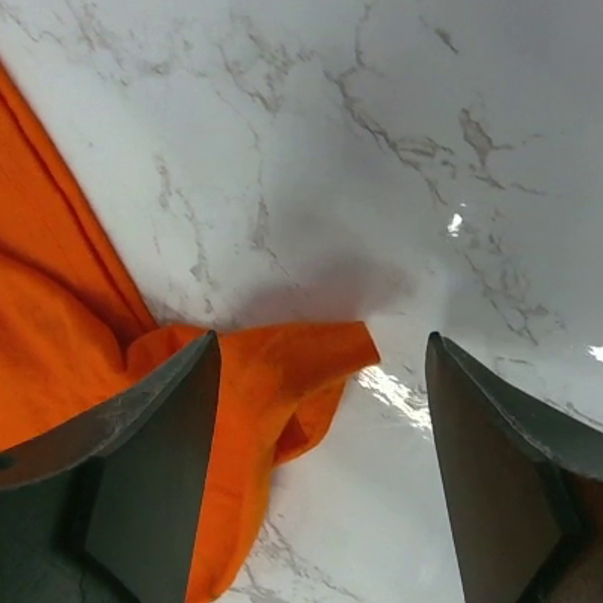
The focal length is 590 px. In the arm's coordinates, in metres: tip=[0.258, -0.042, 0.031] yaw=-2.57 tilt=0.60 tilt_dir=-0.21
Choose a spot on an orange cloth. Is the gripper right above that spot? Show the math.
Orange cloth: at (2, 320)
Spot straight below the gripper: (355, 311)
Gap right in the picture ≈ -0.143 m
Gap up in the picture ≈ -0.034 m
Picture right, in the arm's axes = (cos(yaw), sin(yaw)) = (cos(-2.57), sin(-2.57)) = (-0.841, -0.541)
Picture up, in the arm's axes = (-sin(yaw), cos(yaw)) = (0.541, -0.841)
Move = gap right * picture right + gap up * picture up = -0.143 * (-0.841, -0.541) + (-0.034) * (0.541, -0.841) = (0.102, 0.106) m
Target = tip + move = (0.258, -0.042) + (0.102, 0.106) = (0.360, 0.064) m
Distance to move = sqrt(0.102^2 + 0.106^2) = 0.147 m
Lined up (within 0.02 m)? 0.147 >= 0.02, so no
